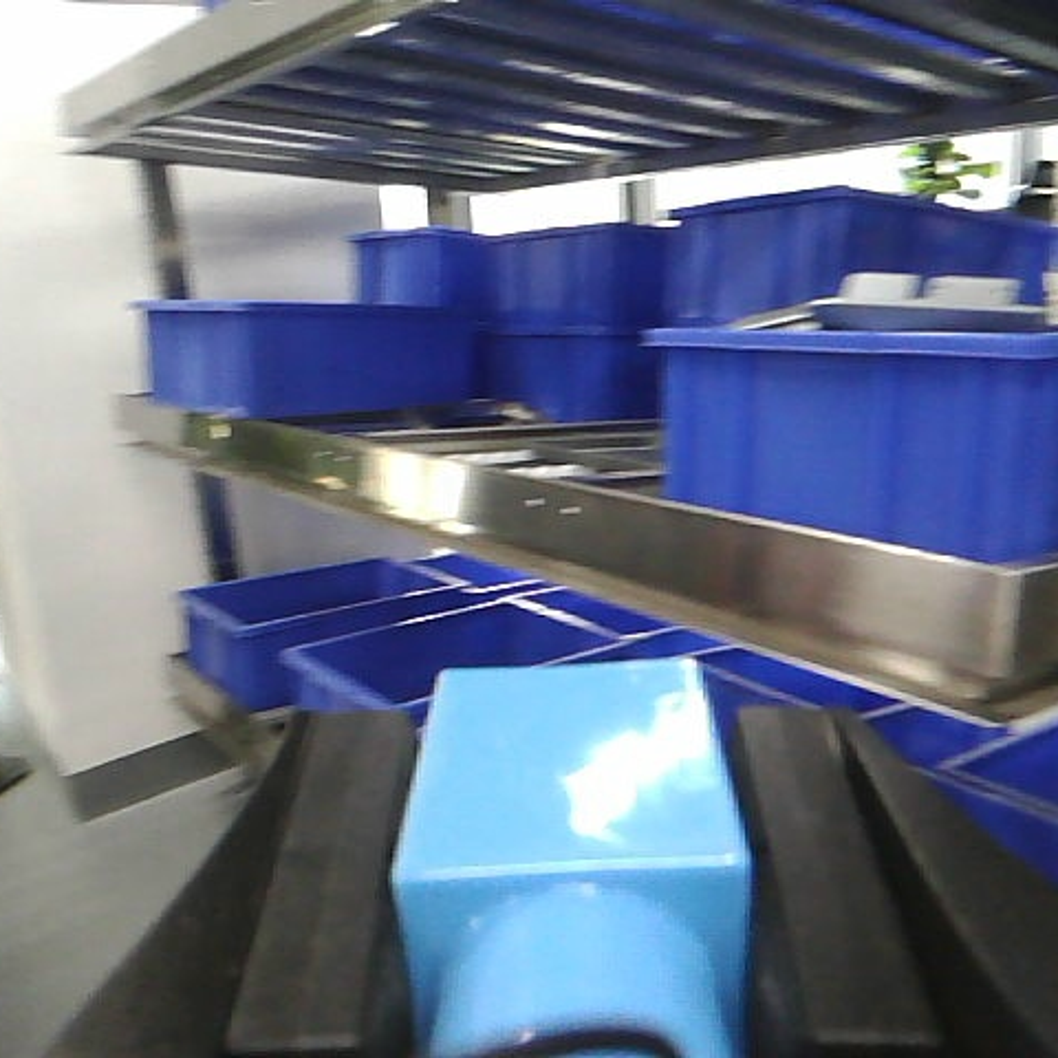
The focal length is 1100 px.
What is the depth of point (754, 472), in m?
0.902
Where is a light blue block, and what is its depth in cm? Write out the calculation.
Location: (574, 871)
Edge pixels: (397, 858), (748, 858)
Apparent span = 748 - 397 = 351 px
True span ≈ 2.9 cm
Depth = focal length * true span / apparent span = 1100 * 2.9 / 351 = 9.1 cm
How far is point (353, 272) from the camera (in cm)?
232.4
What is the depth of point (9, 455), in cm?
205.8
